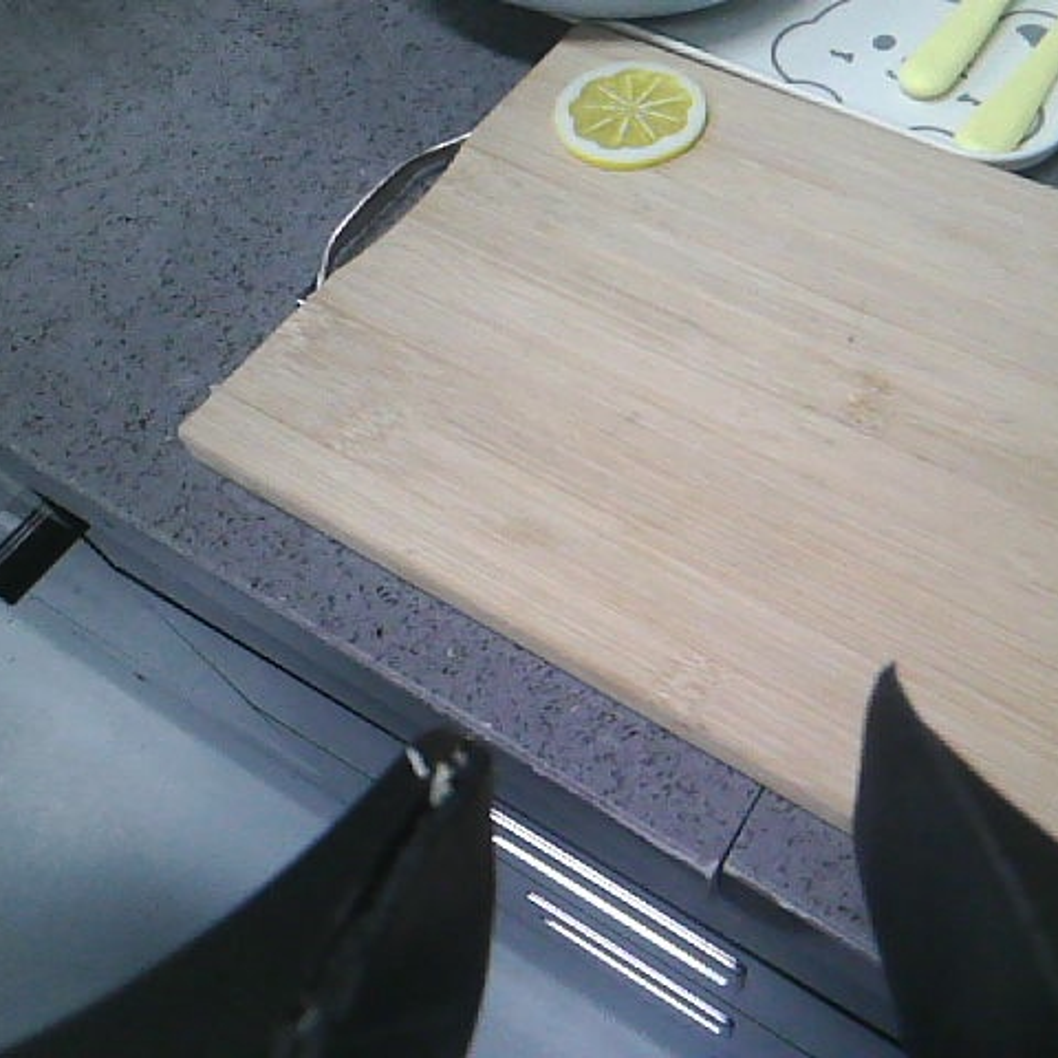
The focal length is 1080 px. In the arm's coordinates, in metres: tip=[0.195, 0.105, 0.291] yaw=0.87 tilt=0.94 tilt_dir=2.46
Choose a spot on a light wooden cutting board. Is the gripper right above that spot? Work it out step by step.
Light wooden cutting board: at (792, 408)
Spot straight below the gripper: (696, 1033)
Gap right in the image ≈ 0.037 m
Gap up in the image ≈ 0.176 m
Image right, in the arm's axes = (cos(yaw), sin(yaw)) = (cos(0.87), sin(0.87)) = (0.645, 0.764)
Image up, in the arm's axes = (-sin(yaw), cos(yaw)) = (-0.764, 0.645)
Move = gap right × image right + gap up × image up = 0.037 × (0.645, 0.764) + 0.176 × (-0.764, 0.645) = (-0.111, 0.142) m
New position = tip + move = (0.195, 0.105) + (-0.111, 0.142) = (0.084, 0.247) m
Distance to move = √((-0.111)² + 0.142²) = 0.180 m
Lined up (within 0.02 m)? 0.180 ≥ 0.02, so no
